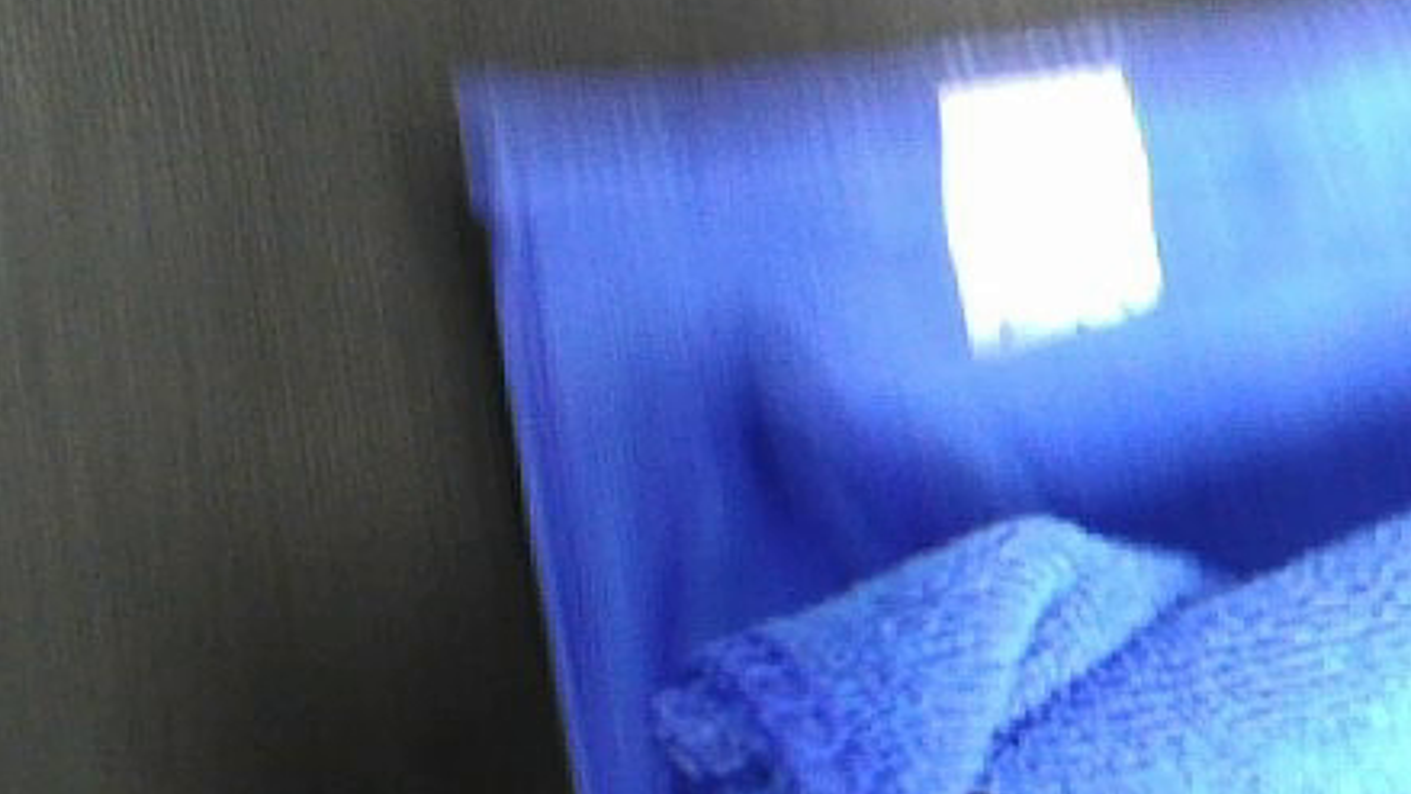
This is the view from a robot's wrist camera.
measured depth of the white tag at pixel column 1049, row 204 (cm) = 19.1
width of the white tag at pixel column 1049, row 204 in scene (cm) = 2.6
